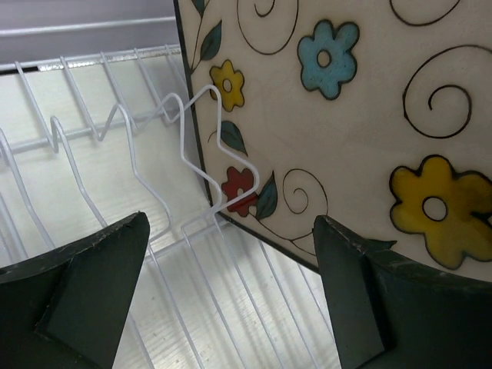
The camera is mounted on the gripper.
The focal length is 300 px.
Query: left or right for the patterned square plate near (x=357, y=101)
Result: From the hand's current position, the patterned square plate near (x=357, y=101) is to the right.
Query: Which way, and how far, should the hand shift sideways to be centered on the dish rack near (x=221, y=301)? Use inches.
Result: Compared with the fingertips, the dish rack near (x=221, y=301) sits off to the side by 0.4 inches to the left.
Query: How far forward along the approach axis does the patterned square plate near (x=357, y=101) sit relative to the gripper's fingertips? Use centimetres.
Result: The axial distance from the jaws to the patterned square plate near (x=357, y=101) is 3.8 centimetres.
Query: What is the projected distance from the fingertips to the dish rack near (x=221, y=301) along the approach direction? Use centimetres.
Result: The forward offset of the dish rack near (x=221, y=301) from the gripper's fingertips along the tool axis is 0.6 centimetres.
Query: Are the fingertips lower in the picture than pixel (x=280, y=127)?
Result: Yes.
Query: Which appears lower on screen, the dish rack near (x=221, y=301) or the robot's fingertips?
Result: In the photo, the dish rack near (x=221, y=301) appears lower than the robot's fingertips.
